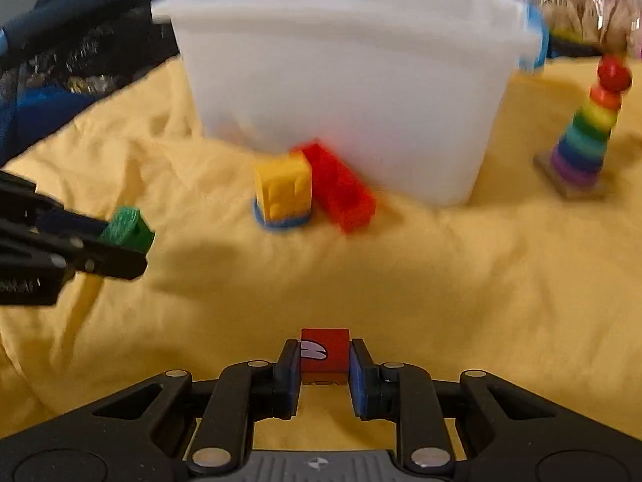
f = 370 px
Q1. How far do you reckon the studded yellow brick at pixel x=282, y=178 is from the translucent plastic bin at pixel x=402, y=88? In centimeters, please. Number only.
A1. 8.3

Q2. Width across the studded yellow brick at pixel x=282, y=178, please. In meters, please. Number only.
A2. 0.032

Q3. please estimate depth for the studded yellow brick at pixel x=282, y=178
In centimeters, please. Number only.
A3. 19.9

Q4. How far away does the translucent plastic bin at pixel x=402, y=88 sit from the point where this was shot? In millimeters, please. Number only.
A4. 186

